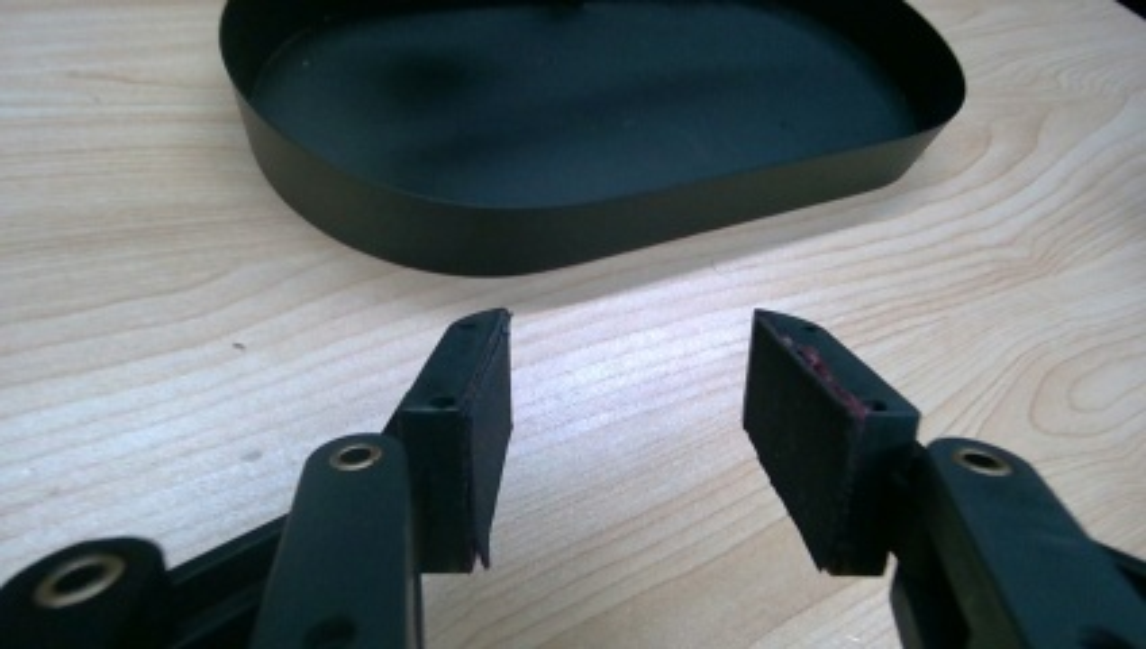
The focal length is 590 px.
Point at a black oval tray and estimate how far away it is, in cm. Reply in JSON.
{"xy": [498, 139], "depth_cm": 21.1}
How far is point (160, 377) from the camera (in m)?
0.141
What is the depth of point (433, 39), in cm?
23.6
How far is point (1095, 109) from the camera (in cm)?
33.1
